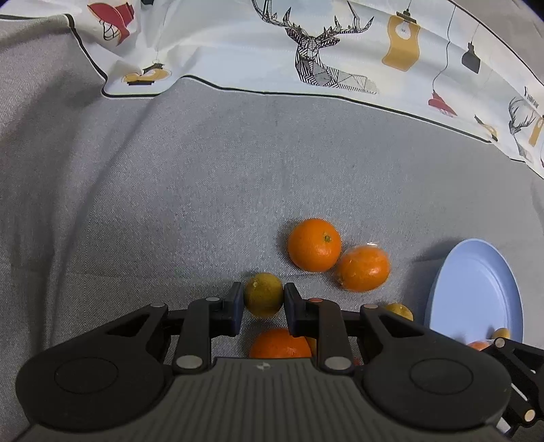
* **depth at the spot at (267, 324):** 17.0 cm
* **depth at the spot at (401, 125):** 28.4 cm
* **depth at the spot at (119, 304):** 15.6 cm
